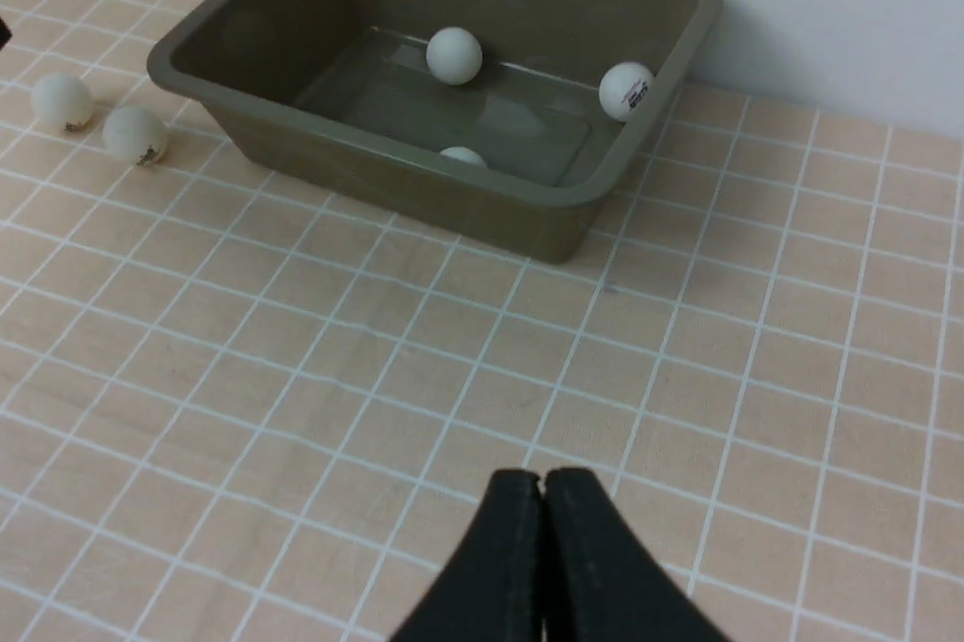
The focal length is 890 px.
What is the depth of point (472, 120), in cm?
64.3
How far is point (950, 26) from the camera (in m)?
0.554
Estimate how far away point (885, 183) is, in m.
0.584
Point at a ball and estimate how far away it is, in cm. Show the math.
Position in the image: (456, 57)
Edges: (433, 35), (474, 76)
Span in the image = √((474 - 433)² + (76 - 35)²) = 58 px
Physical span ≈ 4.0 cm
Depth = focal length · physical span / span in the image = 890 · 4.0 / 58 = 61.4 cm
